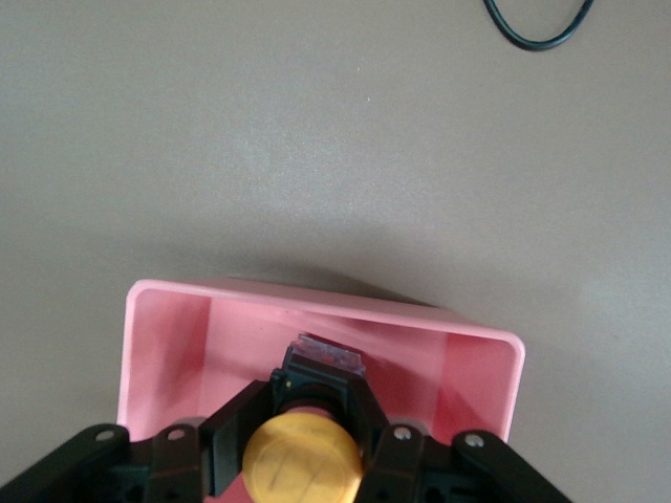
Question: Guess how far the orange-yellow cap seen at <302, 457> is from the lens. Answer in m. Number only.
Answer: 0.128

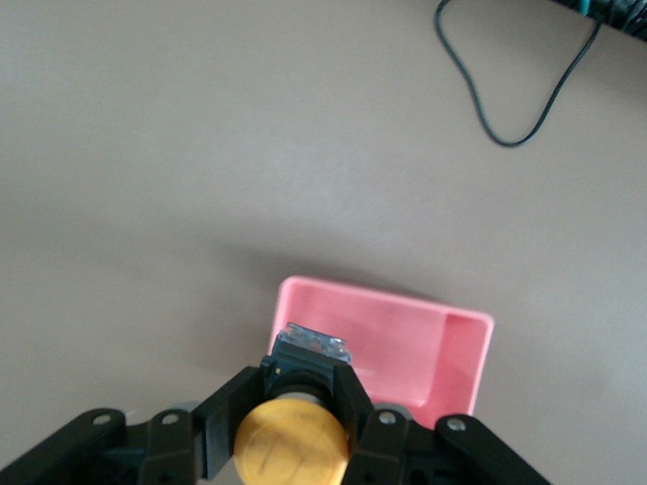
Question: Guess how far pixel <52, 275> is from the lens. Answer in m. Number only.
Answer: 0.330

